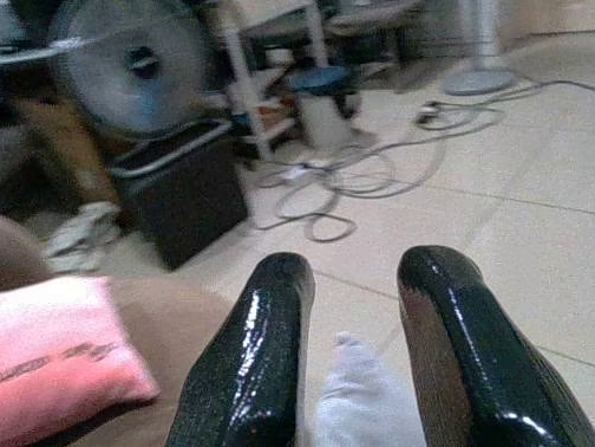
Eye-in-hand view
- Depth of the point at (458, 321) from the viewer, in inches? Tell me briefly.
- The point at (458, 321) lies at roughly 2.7 in from the camera.
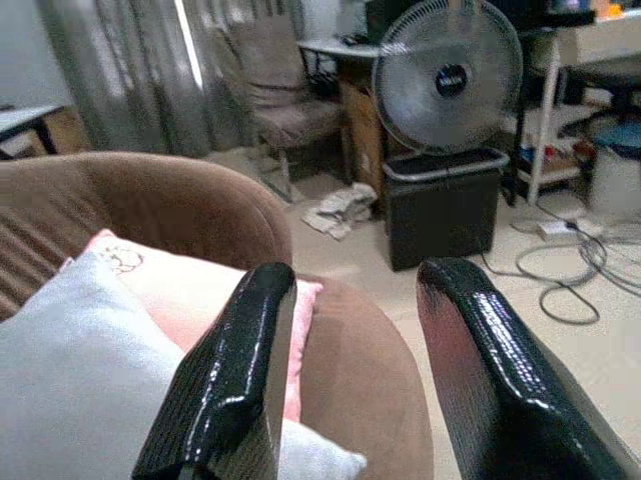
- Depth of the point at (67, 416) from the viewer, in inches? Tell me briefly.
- The point at (67, 416) lies at roughly 14.2 in from the camera.
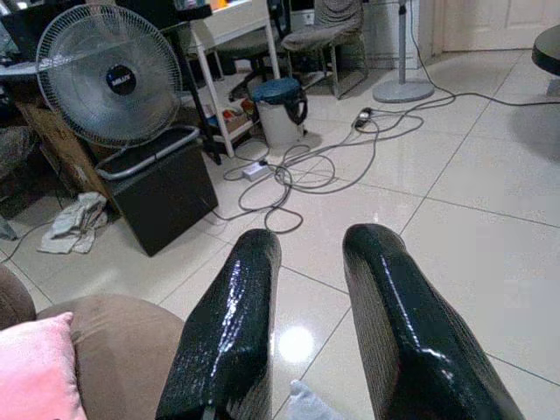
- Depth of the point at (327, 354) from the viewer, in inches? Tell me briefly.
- The point at (327, 354) lies at roughly 36.1 in from the camera.
